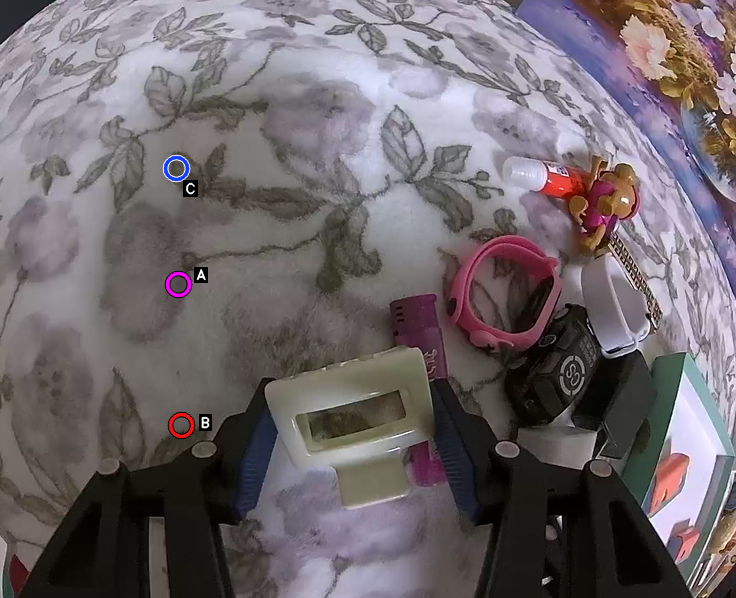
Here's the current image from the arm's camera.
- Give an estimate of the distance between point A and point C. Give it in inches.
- 2.3 inches
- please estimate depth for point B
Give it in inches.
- 4.3 inches
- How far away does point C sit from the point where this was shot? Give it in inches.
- 5.2 inches
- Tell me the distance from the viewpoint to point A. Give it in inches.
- 4.8 inches
